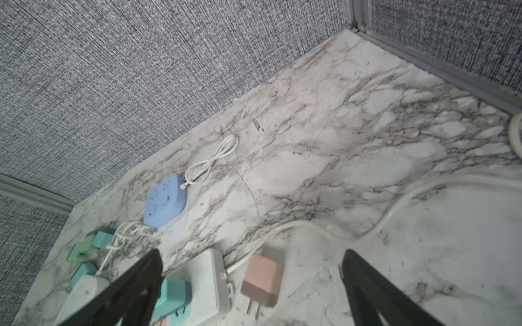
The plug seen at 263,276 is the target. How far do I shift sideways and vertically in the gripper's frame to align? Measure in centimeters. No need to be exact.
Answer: right: 1; down: 14
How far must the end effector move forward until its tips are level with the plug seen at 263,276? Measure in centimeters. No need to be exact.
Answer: 8
